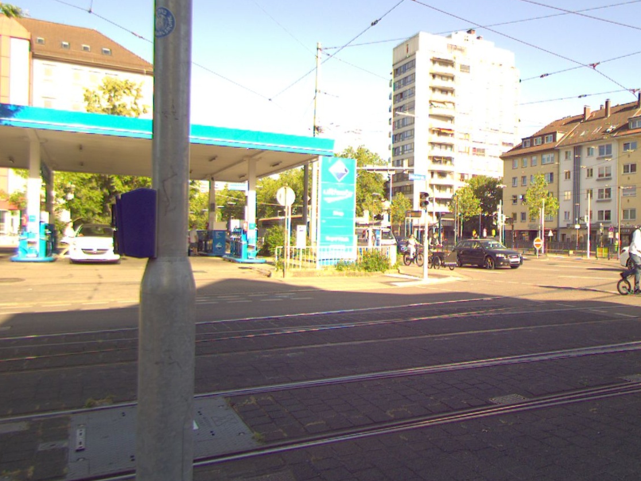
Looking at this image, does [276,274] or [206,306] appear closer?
[206,306]

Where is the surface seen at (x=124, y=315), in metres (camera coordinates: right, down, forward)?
(-3.08, 1.16, 9.76)

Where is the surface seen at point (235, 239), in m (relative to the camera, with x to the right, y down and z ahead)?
(-3.86, -0.08, 27.43)

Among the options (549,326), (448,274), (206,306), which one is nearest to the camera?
(549,326)

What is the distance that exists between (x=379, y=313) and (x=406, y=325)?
4.48ft

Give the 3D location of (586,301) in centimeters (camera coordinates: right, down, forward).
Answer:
(539, 120, 1081)

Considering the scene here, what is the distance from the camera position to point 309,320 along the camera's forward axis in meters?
8.79

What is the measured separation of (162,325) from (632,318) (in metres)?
7.24

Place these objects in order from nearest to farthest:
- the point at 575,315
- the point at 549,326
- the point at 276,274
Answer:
the point at 549,326
the point at 575,315
the point at 276,274

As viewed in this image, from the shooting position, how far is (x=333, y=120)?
30.7 metres

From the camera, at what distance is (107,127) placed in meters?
21.4

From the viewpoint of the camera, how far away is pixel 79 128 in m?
21.3

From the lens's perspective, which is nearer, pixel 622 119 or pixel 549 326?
pixel 549 326

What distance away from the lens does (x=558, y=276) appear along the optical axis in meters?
17.6

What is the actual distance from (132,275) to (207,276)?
225 cm

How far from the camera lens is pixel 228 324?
27.5ft

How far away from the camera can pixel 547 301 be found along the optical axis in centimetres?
1068

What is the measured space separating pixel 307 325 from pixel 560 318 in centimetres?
410

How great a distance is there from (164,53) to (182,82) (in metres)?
0.09

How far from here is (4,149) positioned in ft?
94.9

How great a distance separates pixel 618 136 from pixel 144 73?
7637 cm

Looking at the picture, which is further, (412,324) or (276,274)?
(276,274)

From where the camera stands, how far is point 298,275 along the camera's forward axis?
1745cm
